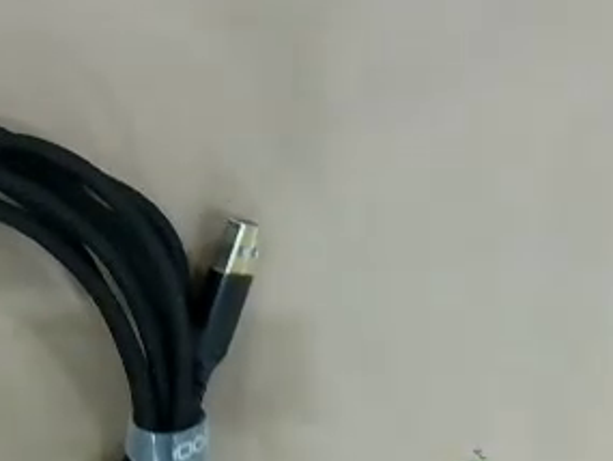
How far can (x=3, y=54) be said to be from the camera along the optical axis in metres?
0.169

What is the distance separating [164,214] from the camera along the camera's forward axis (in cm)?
18.1

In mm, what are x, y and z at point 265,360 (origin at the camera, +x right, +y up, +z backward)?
(-10, -32, -191)

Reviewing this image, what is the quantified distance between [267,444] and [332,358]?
2.8 centimetres

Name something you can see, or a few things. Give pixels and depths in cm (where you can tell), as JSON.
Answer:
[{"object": "silver-tipped plug", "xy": [235, 257], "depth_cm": 17.9}, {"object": "grey band", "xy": [170, 449]}]

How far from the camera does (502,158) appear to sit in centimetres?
19.8

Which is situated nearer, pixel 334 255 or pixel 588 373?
pixel 334 255

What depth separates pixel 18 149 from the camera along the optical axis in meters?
0.157

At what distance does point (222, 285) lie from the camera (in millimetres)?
178

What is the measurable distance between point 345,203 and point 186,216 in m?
0.039

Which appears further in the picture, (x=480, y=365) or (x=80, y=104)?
(x=480, y=365)

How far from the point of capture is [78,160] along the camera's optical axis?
161 mm

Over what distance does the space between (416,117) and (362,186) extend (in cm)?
2.2

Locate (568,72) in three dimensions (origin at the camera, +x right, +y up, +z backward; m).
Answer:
(0.071, 0.043, -0.199)

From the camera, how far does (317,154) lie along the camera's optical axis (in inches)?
7.38

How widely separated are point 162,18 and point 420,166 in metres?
0.072

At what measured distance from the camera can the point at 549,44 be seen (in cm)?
19.7
